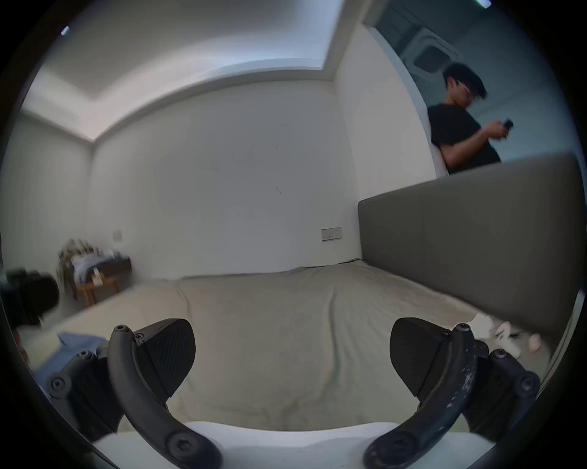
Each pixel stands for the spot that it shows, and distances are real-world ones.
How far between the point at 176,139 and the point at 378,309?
2009 millimetres

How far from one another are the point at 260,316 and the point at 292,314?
0.135 m

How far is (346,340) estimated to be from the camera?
0.462m

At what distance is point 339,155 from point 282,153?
505 millimetres

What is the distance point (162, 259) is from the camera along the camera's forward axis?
1.297m

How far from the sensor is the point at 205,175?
1.303 metres

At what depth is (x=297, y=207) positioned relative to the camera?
138.7 cm

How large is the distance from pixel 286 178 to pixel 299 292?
906mm

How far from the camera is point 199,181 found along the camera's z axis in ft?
4.268

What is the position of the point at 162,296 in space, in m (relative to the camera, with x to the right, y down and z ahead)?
(-0.860, 0.408, 0.881)

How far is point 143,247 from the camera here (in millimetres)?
1266

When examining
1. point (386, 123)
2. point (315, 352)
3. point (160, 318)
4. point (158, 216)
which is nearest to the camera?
point (315, 352)

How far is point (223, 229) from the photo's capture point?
1.341 m

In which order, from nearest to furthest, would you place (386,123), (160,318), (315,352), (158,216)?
(315,352)
(160,318)
(386,123)
(158,216)

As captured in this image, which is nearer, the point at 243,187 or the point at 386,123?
the point at 386,123

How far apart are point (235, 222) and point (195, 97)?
1441 mm

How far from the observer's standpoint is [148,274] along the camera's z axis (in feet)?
4.212

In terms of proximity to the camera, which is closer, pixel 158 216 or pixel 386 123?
pixel 386 123

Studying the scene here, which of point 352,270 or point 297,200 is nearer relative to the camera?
point 352,270

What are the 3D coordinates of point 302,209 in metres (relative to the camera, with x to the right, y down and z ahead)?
(0.071, -0.203, 1.391)

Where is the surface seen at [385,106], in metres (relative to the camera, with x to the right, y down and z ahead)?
(0.572, -0.798, 0.780)

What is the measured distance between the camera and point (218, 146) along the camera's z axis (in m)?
1.300

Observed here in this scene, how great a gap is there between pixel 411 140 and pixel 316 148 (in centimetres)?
84.6
